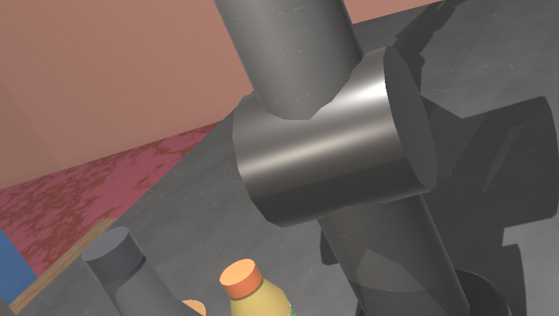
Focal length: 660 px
For the spot at (366,25) versus the bottle @ (262,310), the deeper object is the spot at (366,25).
For the spot at (38,314) versus the spot at (325,63), the deeper object is the spot at (38,314).
For the spot at (460,95) versus the spot at (358,256), the deeper object is the spot at (460,95).
